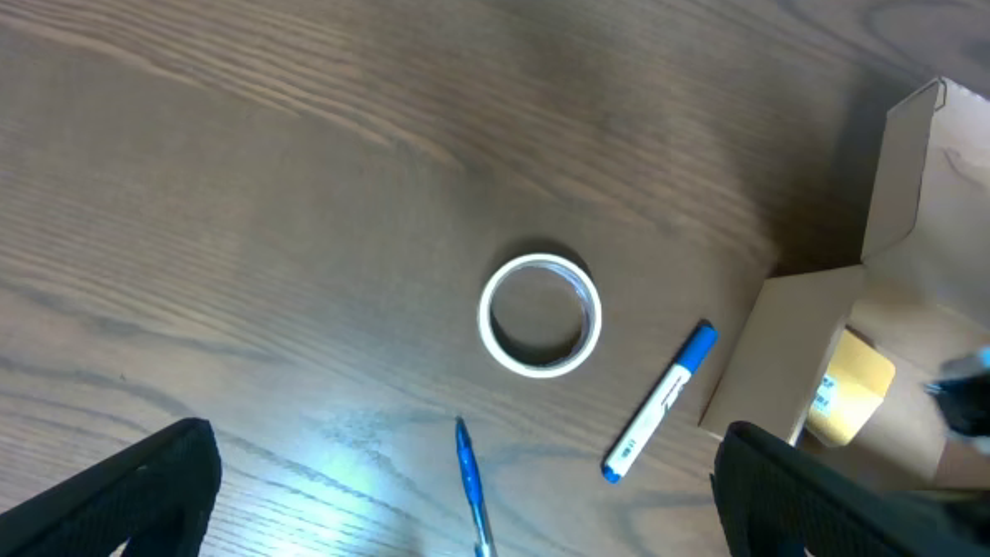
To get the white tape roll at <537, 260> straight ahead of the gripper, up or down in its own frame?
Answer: down
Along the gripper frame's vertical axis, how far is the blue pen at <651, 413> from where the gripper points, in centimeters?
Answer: 21.0 centimeters down
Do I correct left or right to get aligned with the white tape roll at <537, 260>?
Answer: right
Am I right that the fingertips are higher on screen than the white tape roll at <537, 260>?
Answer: no
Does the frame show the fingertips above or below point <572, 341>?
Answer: below
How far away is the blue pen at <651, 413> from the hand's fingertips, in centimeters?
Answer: 35.1 centimeters
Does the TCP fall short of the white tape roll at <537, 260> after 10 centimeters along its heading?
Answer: yes
